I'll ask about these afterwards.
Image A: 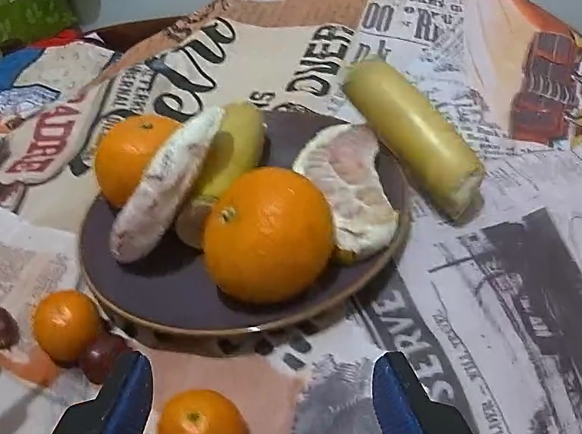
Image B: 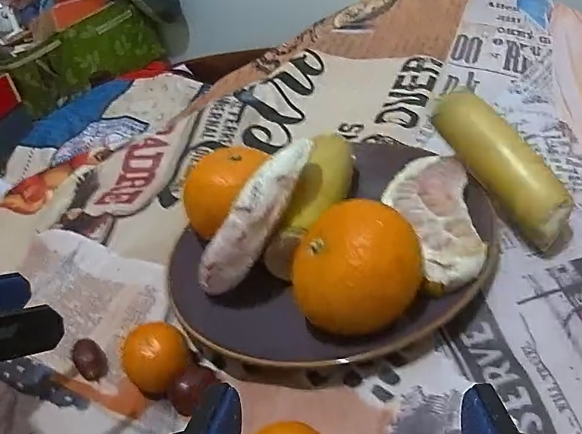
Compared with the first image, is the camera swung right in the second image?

no

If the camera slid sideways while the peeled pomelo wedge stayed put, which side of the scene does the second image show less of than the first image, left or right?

right

